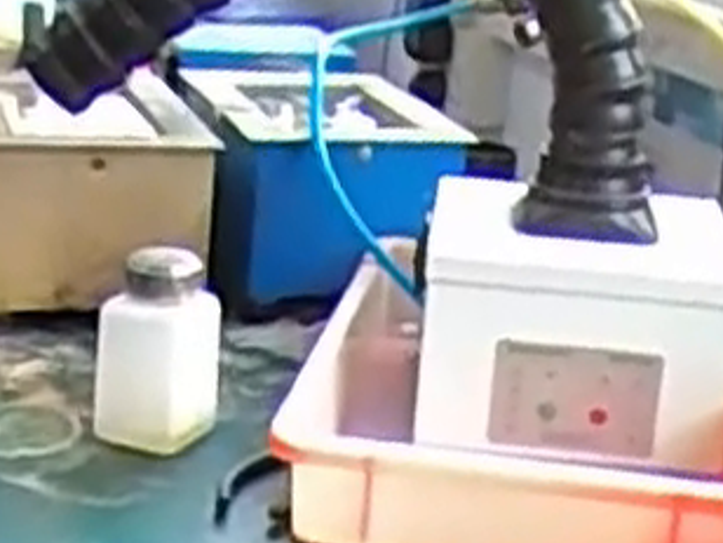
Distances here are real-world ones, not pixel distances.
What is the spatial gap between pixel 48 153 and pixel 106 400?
0.570 ft

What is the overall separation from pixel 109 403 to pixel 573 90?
0.308 meters

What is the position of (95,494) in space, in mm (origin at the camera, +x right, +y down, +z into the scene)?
(-137, 115, 861)

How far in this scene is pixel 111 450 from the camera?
2.972 ft

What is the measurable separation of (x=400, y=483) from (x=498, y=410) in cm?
15.0

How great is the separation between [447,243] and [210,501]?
19.1 cm

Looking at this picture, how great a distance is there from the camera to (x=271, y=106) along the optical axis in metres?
1.209

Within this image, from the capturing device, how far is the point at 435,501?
0.786 meters

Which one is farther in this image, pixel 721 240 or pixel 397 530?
pixel 721 240

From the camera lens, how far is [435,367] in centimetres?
92.1

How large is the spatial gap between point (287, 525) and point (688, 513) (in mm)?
197

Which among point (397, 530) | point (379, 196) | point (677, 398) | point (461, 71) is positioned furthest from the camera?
point (461, 71)

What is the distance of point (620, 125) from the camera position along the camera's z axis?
91.5 centimetres

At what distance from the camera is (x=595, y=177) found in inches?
36.01

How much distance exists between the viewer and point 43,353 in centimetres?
103.2

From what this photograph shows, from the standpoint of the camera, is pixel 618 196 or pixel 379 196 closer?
pixel 618 196

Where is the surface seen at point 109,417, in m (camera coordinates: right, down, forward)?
(-0.140, 0.081, 0.931)

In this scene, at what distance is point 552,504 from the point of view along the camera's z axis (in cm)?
78.5

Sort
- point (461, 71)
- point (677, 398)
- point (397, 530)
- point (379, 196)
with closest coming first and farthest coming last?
point (397, 530) → point (677, 398) → point (379, 196) → point (461, 71)

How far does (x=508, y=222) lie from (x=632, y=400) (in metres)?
0.130

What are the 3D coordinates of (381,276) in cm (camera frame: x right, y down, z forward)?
(1.3, 0.3, 107.1)

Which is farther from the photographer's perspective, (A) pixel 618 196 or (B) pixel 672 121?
(B) pixel 672 121

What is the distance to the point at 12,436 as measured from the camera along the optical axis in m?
0.911
